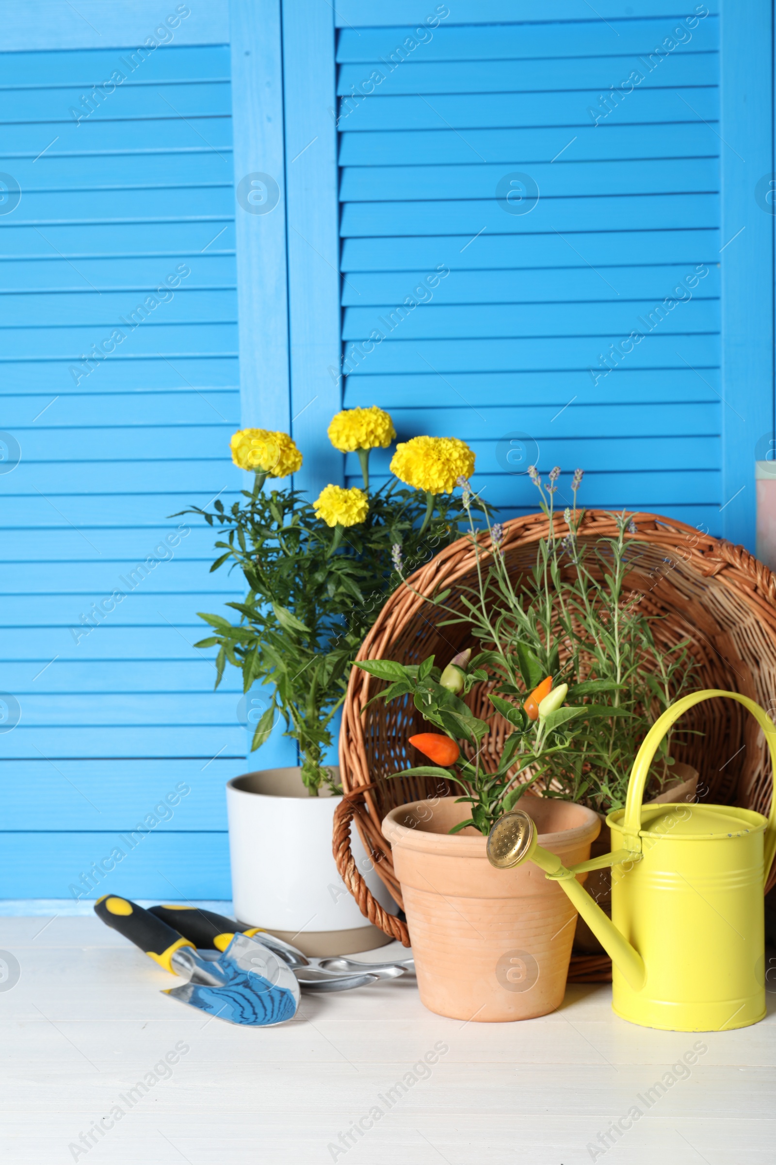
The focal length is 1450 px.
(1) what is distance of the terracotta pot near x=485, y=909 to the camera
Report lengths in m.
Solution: 0.915
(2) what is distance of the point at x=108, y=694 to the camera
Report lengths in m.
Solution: 1.195
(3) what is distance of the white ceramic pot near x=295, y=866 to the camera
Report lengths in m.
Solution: 1.048
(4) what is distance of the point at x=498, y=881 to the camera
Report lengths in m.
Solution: 0.909
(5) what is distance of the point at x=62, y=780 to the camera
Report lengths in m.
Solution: 1.195
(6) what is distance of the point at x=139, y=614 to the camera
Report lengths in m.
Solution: 1.192
